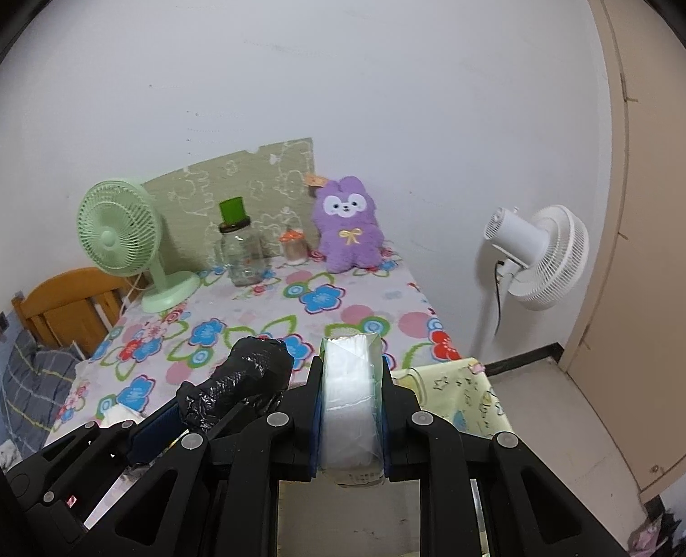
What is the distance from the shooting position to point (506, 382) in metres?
1.06

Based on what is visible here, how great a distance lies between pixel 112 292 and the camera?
0.67m

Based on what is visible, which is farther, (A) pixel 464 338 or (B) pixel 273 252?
(A) pixel 464 338

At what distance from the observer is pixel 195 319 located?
0.50 meters

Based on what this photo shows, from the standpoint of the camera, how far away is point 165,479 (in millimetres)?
48

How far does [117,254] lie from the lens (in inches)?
16.91

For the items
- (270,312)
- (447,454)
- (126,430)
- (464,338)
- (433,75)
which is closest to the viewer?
(447,454)

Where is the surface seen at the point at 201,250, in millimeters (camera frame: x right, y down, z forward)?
(-386, -80, 693)

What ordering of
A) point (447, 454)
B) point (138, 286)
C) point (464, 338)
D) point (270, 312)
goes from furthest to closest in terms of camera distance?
point (464, 338), point (138, 286), point (270, 312), point (447, 454)

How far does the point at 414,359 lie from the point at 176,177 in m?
0.68

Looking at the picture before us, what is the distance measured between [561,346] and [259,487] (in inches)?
59.09

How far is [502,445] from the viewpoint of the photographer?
5.9cm

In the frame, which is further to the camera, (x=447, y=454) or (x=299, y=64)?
(x=299, y=64)

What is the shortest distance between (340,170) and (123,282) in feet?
2.31

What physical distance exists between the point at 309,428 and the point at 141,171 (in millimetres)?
794

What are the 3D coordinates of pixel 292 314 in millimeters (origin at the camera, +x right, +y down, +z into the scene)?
(-88, 63, 478)

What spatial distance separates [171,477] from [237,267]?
55.3cm

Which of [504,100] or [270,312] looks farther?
[504,100]

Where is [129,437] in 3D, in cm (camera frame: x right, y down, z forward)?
(-9.5, 6.7, 8.0)

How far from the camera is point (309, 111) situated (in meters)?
0.56

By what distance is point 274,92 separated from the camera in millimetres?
532

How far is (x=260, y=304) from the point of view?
51.8cm

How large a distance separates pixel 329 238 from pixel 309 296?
0.14m
